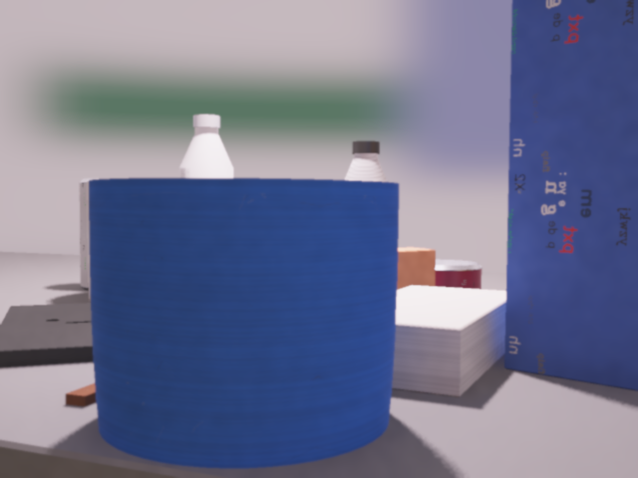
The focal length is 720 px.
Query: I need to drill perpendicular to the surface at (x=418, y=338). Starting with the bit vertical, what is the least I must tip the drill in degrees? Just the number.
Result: 90
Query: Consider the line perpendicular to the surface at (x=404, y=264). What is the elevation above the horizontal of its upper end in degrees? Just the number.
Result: 0
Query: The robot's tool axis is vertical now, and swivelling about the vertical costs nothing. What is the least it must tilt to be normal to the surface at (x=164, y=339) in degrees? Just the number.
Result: 89
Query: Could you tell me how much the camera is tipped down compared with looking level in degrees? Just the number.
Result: 3
